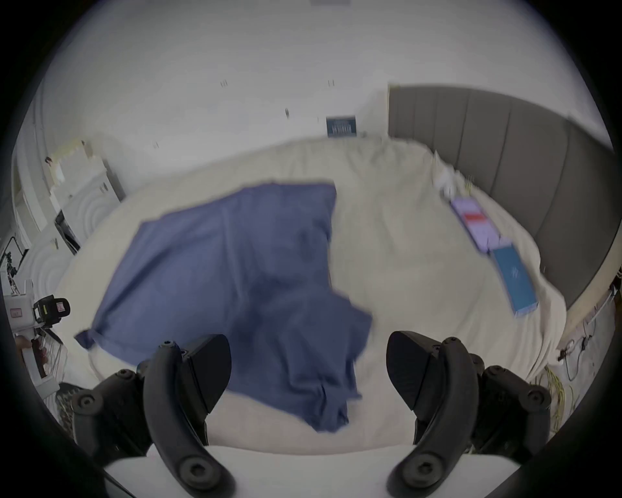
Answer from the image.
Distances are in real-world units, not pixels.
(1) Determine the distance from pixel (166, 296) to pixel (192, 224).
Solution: Around 0.209 meters
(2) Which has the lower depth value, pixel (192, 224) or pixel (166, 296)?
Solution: Pixel (166, 296)
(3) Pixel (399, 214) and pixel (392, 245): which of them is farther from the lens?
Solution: Pixel (399, 214)
